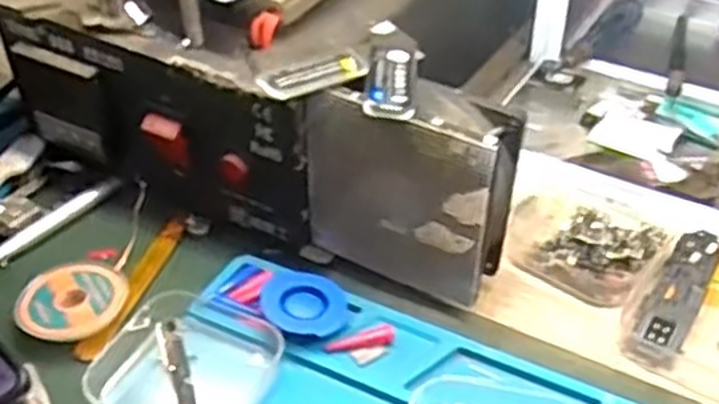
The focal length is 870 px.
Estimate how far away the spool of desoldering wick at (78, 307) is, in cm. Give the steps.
Opposite edges: (15, 302), (126, 301)
Real size ≈ 4.6 cm
Apparent size = √((126 - 15)² + (302 - 301)²) = 111 px
Depth = focal length × real size / apparent size = 870 × 4.6 / 111 = 36.1 cm
